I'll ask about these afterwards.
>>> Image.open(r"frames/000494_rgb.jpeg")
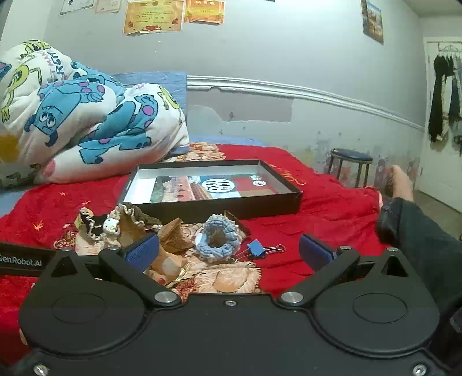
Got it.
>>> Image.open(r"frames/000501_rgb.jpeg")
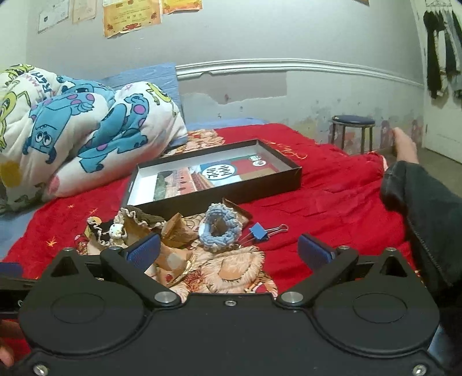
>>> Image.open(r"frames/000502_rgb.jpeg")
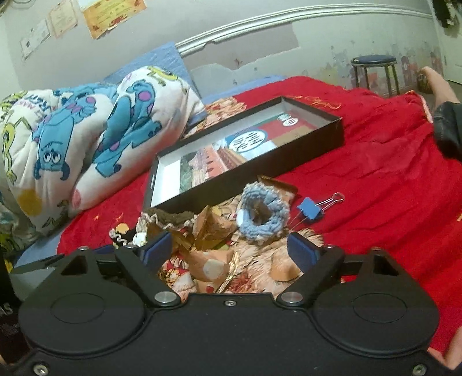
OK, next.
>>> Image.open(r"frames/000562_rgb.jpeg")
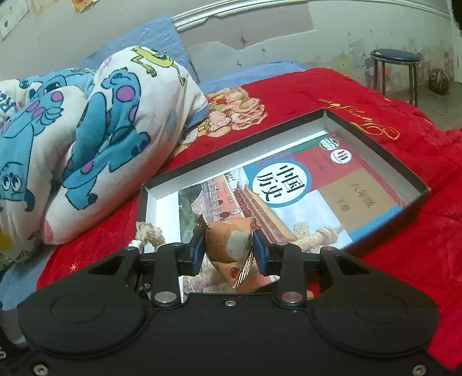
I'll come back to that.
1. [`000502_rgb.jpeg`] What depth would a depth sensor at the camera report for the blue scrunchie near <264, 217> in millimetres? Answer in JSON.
{"estimate_mm": 229}
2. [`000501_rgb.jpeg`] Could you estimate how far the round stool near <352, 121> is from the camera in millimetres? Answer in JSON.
{"estimate_mm": 1101}
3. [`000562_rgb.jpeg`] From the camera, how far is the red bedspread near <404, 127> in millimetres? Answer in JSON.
{"estimate_mm": 276}
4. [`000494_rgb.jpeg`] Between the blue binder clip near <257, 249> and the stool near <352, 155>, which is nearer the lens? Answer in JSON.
{"estimate": "blue binder clip"}
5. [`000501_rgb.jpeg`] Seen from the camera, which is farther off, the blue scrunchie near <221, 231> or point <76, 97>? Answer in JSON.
{"estimate": "point <76, 97>"}
